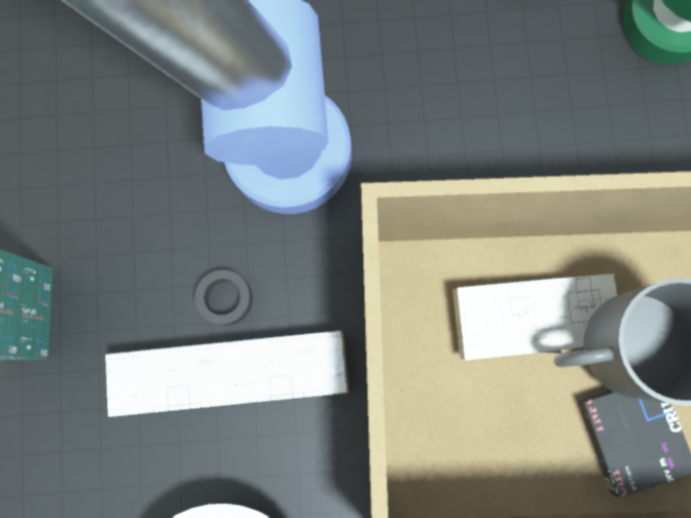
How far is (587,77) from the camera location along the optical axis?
2.343ft

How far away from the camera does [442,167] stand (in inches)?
27.83

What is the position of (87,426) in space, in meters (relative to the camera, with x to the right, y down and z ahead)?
(-0.225, 0.146, 0.685)

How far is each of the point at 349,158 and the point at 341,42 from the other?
0.123 meters

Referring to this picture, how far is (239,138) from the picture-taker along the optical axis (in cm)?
51.6

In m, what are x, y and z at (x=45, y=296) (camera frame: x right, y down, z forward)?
(-0.264, 0.033, 0.692)

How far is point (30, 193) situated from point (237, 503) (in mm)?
337

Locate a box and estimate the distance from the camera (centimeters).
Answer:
[528, 315], 64.5 centimeters

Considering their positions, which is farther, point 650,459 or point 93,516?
point 93,516

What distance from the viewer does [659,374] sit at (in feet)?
2.082

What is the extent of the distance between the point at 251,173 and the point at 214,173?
54 millimetres

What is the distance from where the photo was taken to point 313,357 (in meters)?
0.647

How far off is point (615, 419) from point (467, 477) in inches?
5.23

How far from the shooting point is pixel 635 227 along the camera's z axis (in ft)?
2.171

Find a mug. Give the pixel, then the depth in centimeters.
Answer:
(664, 343), 63.7 centimeters

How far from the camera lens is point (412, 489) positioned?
0.660 m

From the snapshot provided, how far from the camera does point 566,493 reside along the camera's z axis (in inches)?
25.71
